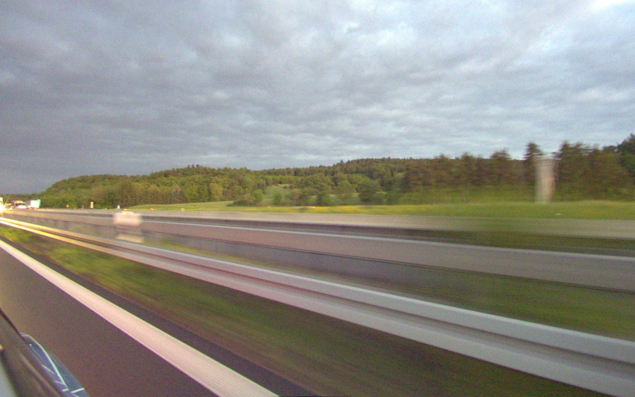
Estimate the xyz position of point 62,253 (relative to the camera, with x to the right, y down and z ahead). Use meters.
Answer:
(-7.06, 1.54, 9.30)

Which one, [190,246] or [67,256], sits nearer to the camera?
[67,256]

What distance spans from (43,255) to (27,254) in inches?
21.6

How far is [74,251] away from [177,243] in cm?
284

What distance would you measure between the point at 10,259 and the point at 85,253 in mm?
1901

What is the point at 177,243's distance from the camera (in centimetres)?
1100

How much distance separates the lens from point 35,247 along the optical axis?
1153 cm

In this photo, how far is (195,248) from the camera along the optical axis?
1216 centimetres

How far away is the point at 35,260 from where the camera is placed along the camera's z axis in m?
8.84

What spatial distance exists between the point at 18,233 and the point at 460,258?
20.6 metres

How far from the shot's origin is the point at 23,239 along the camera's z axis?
1353 cm

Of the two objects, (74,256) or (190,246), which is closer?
(74,256)

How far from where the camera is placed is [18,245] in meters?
12.3

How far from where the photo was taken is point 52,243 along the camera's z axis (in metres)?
12.5

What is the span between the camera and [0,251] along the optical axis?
10.5 meters

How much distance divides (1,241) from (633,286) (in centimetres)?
1921

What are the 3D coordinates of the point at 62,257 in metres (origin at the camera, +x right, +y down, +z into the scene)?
(-6.76, 1.57, 8.93)

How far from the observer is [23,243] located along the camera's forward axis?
42.2 ft

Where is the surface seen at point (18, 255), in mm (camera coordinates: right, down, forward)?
(-8607, 1658, 9655)

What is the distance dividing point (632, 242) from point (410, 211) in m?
29.1
